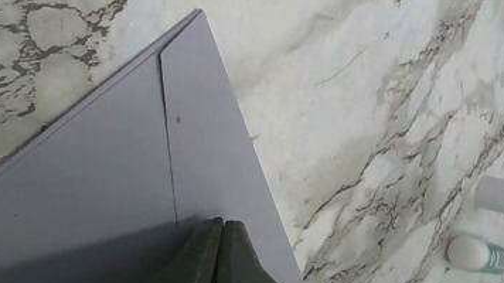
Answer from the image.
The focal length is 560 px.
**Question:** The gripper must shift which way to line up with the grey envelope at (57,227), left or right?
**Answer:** left

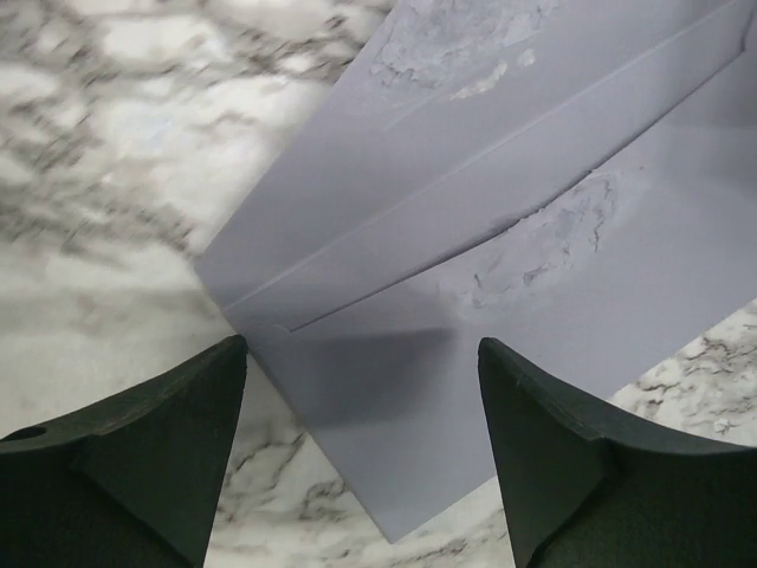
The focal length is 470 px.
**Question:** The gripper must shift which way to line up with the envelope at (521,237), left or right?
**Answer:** right

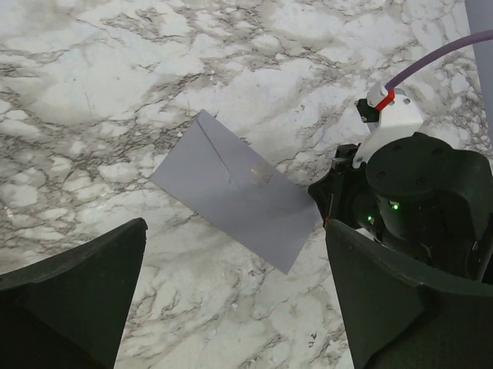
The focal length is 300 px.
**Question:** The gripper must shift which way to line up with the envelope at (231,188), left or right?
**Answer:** left

